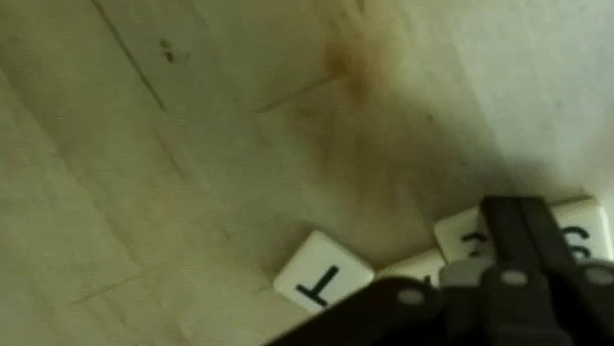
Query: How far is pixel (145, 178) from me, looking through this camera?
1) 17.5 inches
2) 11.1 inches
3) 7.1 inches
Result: 3)
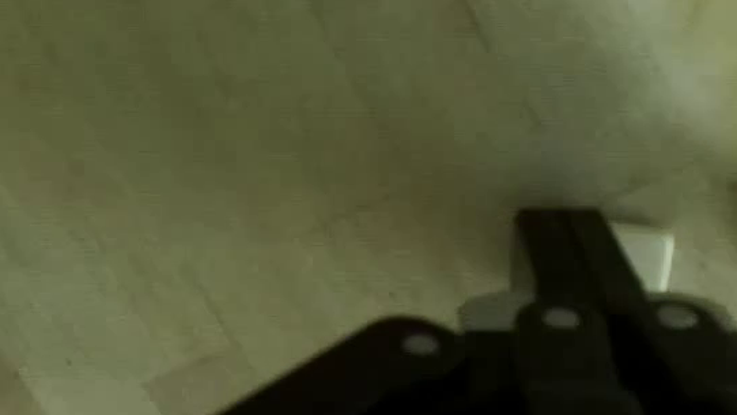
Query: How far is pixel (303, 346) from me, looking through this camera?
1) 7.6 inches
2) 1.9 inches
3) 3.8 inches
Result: 1)
